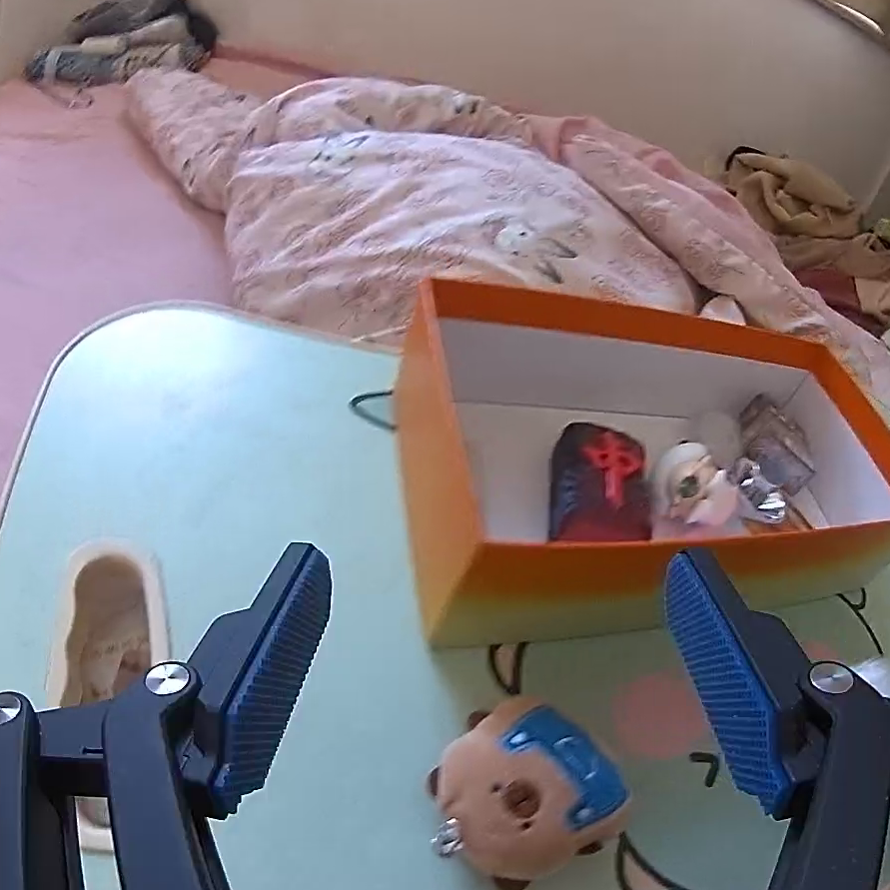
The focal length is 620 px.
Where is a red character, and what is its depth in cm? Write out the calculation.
Pixel: (600, 481)
Edge pixels: (550, 482), (646, 482)
Size in the image = 646 - 550 = 96 px
Actual size ~ 4.0 cm
Distance from the camera = focal length * actual size / size in the image = 620 * 4.0 / 96 = 25.8 cm
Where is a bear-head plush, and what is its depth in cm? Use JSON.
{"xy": [530, 781], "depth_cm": 14.5}
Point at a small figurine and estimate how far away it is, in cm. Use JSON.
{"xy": [690, 486], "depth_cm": 25.8}
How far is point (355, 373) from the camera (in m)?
0.288
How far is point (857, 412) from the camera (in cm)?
29.9
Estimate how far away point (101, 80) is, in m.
0.925
